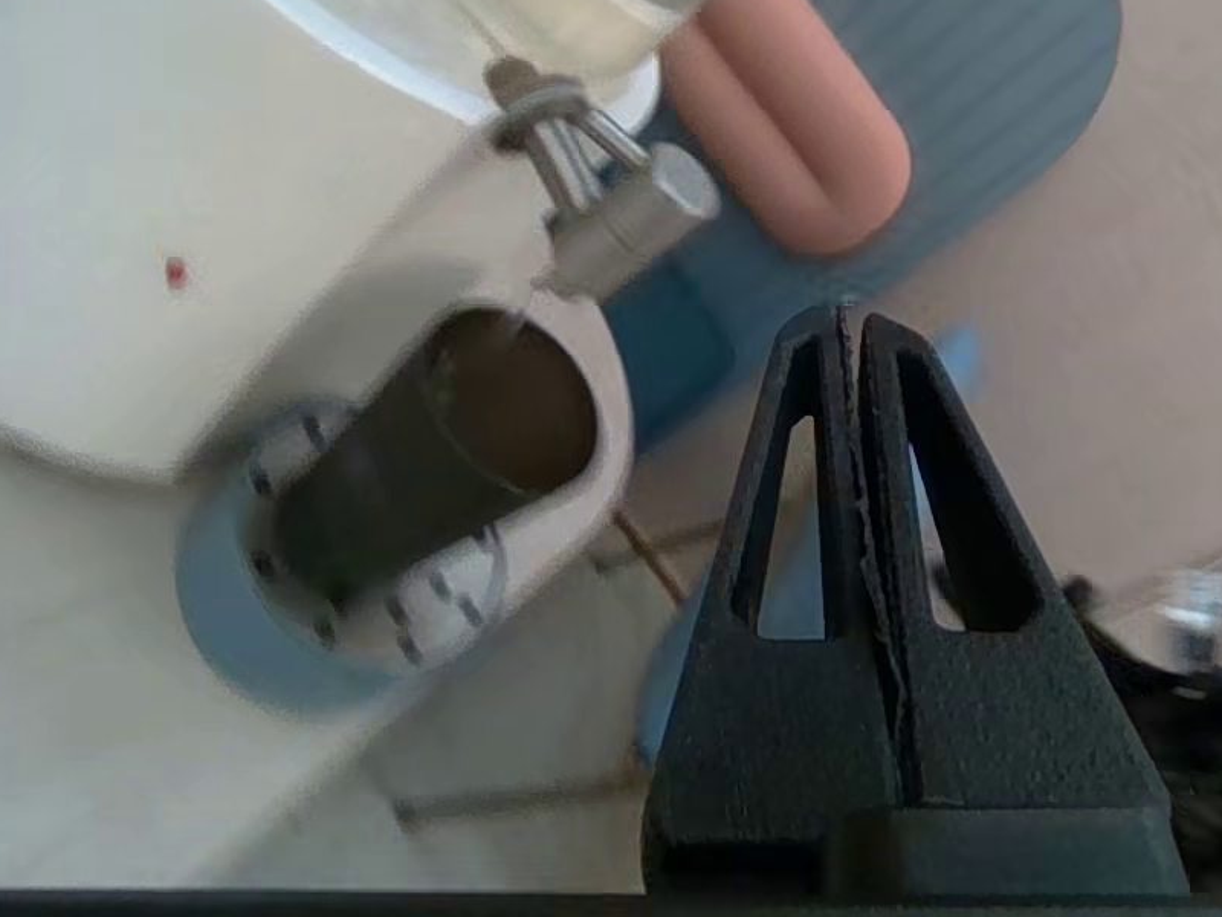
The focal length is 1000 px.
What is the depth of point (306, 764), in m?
0.410
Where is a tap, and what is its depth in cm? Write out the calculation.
Position in the image: (617, 223)
Endpoints: (499, 62), (651, 265)
Size in the image = √((651 − 499)² + (265 − 62)²) = 254 px
True size ≈ 7.8 cm
Depth = focal length × true size ÷ size in the image = 1000 × 7.8 ÷ 254 = 30.7 cm
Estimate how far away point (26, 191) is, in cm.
31.4
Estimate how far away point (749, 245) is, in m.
1.376
